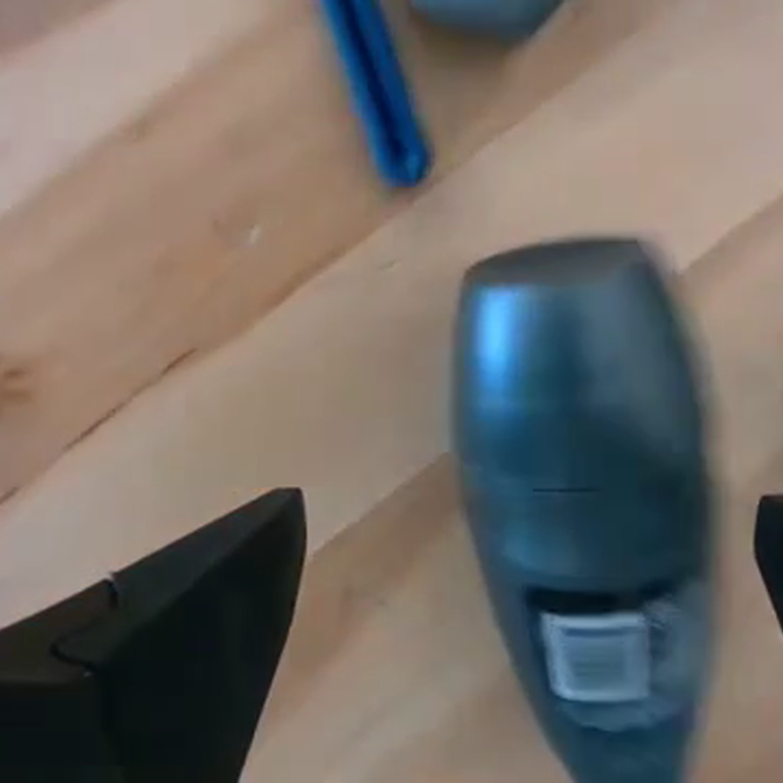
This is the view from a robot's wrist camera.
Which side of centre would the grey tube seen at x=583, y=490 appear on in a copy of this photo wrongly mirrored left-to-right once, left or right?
left
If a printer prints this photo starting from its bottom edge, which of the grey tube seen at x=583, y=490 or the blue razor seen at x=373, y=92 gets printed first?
the grey tube
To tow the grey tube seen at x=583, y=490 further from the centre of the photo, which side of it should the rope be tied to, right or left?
right
